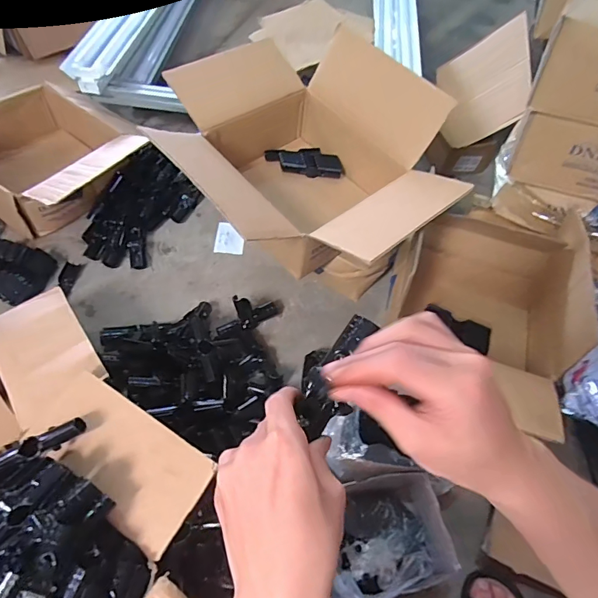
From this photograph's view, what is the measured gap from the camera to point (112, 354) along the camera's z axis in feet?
2.597

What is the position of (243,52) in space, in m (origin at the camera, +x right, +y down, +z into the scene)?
(-0.107, -0.477, 0.858)

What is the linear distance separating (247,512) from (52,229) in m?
0.949

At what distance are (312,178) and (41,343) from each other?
600mm

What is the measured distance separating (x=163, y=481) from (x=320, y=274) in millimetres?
529

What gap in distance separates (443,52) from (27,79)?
1328 millimetres

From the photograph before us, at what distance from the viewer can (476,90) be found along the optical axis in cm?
113.1

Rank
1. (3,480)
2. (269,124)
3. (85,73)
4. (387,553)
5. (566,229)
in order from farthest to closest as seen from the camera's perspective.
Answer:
(85,73), (269,124), (566,229), (387,553), (3,480)

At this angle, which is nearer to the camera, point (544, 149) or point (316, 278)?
point (544, 149)

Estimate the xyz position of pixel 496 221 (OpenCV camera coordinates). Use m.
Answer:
(0.411, -0.162, 0.922)

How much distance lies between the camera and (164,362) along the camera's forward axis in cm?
84.2

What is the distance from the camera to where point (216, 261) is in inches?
40.06

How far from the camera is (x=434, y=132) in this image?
0.797 m

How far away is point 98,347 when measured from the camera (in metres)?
0.838

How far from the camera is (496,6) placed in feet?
6.158

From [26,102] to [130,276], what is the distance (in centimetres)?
58.7

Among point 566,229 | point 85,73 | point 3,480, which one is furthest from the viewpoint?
point 85,73

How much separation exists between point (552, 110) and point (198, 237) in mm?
742

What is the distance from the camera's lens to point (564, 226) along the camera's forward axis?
81.6 centimetres

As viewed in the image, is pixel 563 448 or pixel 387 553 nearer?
pixel 387 553

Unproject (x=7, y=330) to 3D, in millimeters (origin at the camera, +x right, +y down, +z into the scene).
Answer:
(-490, 53, 744)

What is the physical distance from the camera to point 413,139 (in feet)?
2.675

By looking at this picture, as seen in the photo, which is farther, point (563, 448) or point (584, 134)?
point (563, 448)
